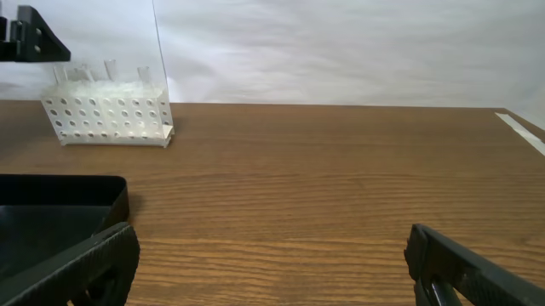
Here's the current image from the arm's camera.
Query: From the camera's point of view, which is nearer: the surface at <169, 218> or the surface at <175, 44>?
Result: The surface at <169, 218>
Query: The surface at <193, 41> is how far from the camera? [inches] Round it. Write numbers in words.
Result: Twenty-two inches
Query: Checking: how far is the surface at <332, 186> from my camera right now? [inches] Round it. Write numbers in words.
Result: Fifteen inches
Query: Please report the distance between the lens and the surface at <499, 195>. [inches] Round it. Write numbers in words.
Result: Fifteen inches
Query: Tell which is farther away: the surface at <387, 113> or the surface at <76, 278>.
Result: The surface at <387, 113>
